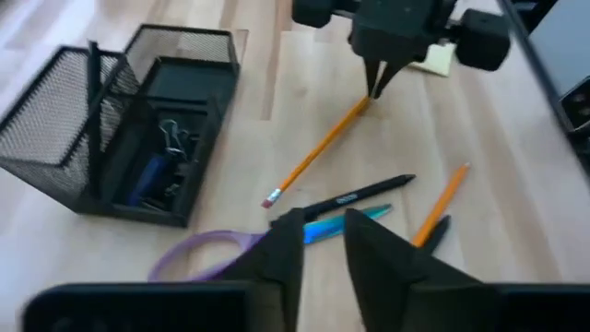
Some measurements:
**Question:** Horizontal direction for moving the black pen at (359, 193) to the purple-handled scissors at (199, 258)? (left/right)
A: right B: left
**Answer:** B

**Question:** The thin orange pencil at (319, 148) won't move. To reach it, does the purple-handled scissors at (199, 258) go up or down in the image?
A: down B: up
**Answer:** B

**Question:** For moving the thin orange pencil at (319, 148) to the blue pen at (324, 228), state the direction in the image: up or down.
A: down B: up
**Answer:** A

**Question:** For a robot that picked up the purple-handled scissors at (199, 258), which way would it carry it to reach the blue pen at (324, 228), left or right in the frame?
A: right B: left
**Answer:** A

**Question:** Going by the picture alone, is the black pen at (359, 193) up or down from the purple-handled scissors at (199, 258)? Pick one.
A: up B: down
**Answer:** A

**Question:** quick one: does the thin orange pencil at (319, 148) move right or left to get to the purple-handled scissors at (199, 258)?
A: left B: right
**Answer:** A

